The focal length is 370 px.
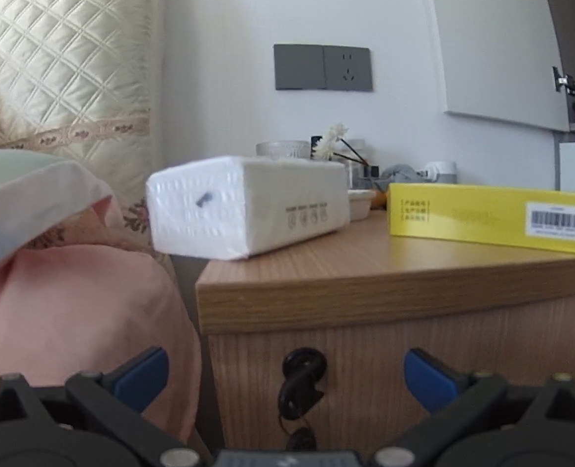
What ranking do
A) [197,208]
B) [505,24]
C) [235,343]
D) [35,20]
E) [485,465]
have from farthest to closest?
[505,24] > [35,20] > [197,208] > [235,343] > [485,465]

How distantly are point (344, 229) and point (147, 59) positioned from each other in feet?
1.261

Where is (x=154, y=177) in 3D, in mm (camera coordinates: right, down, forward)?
(-88, -38, 232)

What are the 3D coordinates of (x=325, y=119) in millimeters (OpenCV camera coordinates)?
(63, -196, 602)

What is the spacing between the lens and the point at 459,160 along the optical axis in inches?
25.22

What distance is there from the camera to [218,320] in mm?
162

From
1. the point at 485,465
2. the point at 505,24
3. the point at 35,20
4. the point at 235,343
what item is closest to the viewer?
the point at 485,465

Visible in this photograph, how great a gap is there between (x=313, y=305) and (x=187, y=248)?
97 millimetres

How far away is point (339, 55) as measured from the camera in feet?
1.923

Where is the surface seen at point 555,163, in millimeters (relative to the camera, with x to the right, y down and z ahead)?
(613, -176, 667)

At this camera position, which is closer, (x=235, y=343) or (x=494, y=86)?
(x=235, y=343)

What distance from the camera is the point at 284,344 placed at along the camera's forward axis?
172 millimetres

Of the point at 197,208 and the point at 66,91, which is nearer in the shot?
the point at 197,208

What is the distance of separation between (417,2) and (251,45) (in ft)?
1.130

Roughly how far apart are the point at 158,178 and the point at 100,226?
0.877 ft

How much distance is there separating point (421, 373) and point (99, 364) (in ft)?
0.632

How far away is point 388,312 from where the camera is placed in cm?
16.9

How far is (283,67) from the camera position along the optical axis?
0.578 meters

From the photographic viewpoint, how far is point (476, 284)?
170mm

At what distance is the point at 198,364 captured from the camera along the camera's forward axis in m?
0.376

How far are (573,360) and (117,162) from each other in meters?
0.535

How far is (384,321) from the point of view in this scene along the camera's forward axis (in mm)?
177

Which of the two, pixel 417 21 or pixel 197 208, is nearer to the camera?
pixel 197 208
